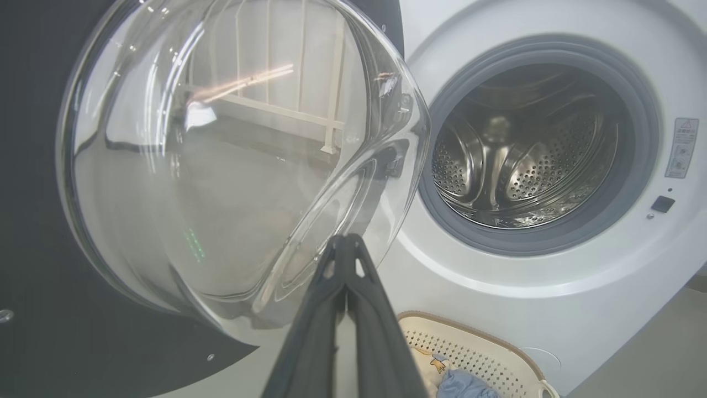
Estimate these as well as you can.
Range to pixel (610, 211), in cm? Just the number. 38.4
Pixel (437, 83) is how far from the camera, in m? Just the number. 0.390
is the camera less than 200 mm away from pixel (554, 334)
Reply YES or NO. NO
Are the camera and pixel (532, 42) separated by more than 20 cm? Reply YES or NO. YES
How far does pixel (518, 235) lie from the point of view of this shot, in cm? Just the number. 46.1
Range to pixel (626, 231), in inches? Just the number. 15.2
